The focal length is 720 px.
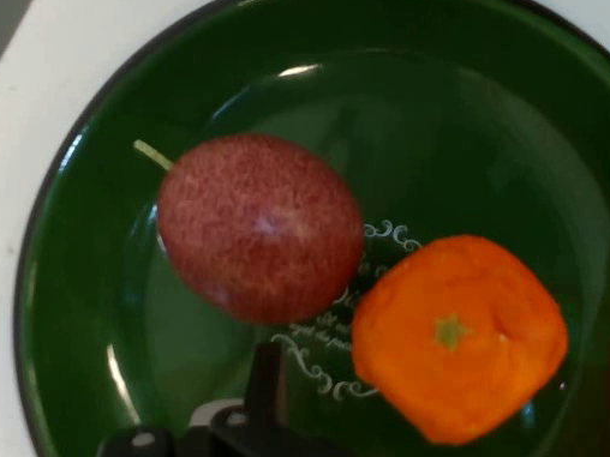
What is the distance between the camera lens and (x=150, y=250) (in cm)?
26.6

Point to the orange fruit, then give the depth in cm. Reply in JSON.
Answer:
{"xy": [458, 334], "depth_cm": 20.2}

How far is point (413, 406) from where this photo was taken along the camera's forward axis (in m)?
0.204

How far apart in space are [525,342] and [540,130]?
3.27 inches

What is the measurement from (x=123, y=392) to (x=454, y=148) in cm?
14.4

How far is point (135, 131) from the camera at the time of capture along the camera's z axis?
0.846 feet

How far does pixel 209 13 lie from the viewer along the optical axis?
0.812ft

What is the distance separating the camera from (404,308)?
0.683ft

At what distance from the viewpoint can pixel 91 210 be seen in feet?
0.842

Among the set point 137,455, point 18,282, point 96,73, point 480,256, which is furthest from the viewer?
point 96,73

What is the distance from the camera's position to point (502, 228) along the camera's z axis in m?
0.247

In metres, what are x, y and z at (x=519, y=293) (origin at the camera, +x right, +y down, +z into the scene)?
(0.060, 0.018, 0.204)

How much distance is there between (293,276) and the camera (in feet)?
0.682

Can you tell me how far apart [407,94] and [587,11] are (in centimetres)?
7.1

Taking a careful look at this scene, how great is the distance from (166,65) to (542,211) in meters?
0.137

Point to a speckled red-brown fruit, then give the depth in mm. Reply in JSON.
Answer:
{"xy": [259, 226], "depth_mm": 205}

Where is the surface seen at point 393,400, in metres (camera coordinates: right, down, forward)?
(0.025, 0.050, 0.210)

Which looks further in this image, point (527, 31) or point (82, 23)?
point (82, 23)

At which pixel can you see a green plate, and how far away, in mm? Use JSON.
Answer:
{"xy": [81, 310], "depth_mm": 254}

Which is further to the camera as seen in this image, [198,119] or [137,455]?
[198,119]
